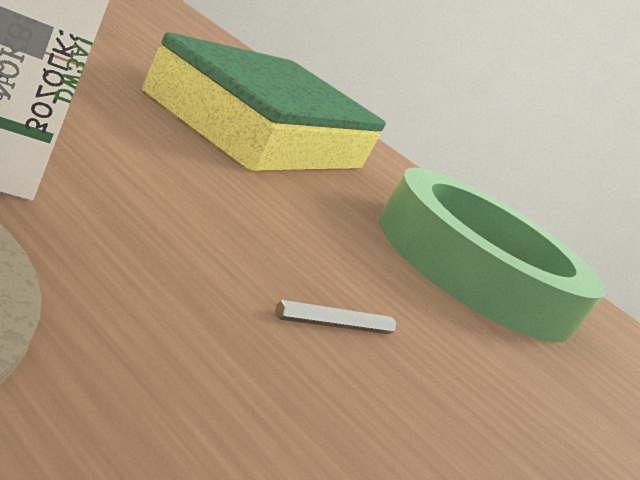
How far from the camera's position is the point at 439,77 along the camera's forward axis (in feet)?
10.29

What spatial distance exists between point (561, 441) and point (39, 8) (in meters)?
0.20

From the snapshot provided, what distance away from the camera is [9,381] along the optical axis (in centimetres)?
13.7

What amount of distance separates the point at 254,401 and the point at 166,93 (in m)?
0.19

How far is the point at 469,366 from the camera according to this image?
0.797 ft

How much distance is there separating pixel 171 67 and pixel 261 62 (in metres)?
0.06

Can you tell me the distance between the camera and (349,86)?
10.551 feet

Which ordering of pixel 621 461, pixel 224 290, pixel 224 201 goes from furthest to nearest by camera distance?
pixel 224 201 → pixel 621 461 → pixel 224 290

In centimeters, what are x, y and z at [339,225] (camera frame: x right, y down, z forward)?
(0.8, -0.6, 30.2)

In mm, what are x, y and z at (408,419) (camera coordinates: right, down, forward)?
(24, 49, 195)

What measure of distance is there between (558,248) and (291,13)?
3.00 meters

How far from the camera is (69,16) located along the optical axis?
0.18 meters

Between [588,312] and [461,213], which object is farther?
[461,213]

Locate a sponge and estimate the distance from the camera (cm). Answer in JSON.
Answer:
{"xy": [260, 107], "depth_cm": 29.5}

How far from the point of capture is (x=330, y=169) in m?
0.37

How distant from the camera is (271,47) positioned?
3.22 meters

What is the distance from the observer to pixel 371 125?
1.214 feet

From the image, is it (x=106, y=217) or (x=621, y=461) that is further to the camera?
(x=621, y=461)
